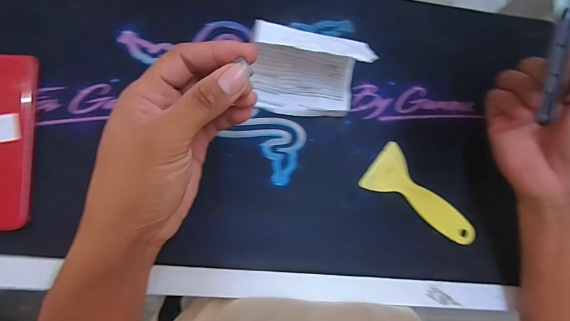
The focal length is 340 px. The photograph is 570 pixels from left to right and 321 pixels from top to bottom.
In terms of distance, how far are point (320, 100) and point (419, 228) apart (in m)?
0.16

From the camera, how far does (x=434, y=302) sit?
1.084 ft

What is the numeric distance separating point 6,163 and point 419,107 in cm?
39.3

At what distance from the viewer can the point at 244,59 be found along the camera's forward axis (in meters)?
0.21

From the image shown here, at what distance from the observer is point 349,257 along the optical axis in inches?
12.69

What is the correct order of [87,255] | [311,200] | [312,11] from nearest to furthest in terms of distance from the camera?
[87,255], [311,200], [312,11]

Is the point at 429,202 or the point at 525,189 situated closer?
the point at 525,189

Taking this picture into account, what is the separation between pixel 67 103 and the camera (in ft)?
1.00

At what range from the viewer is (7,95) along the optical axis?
0.978 ft

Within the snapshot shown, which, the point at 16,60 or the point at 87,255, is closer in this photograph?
the point at 87,255

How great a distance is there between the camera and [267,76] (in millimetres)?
334

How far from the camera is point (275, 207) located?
324 mm

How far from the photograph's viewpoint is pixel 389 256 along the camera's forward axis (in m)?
0.33

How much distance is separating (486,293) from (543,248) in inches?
3.04

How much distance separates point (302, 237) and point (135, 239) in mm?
161

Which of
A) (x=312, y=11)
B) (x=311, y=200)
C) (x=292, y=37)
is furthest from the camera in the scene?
(x=312, y=11)

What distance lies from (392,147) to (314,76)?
0.11 m

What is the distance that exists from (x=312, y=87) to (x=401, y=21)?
0.459ft

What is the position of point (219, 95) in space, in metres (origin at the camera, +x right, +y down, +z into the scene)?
(-0.040, -0.039, 0.204)

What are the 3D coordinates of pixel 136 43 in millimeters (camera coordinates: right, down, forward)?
(-143, -113, 324)

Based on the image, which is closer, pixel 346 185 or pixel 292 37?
pixel 292 37

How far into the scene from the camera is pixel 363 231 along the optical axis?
12.98 inches

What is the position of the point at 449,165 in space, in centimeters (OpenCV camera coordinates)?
(17.3, 0.6, 35.4)
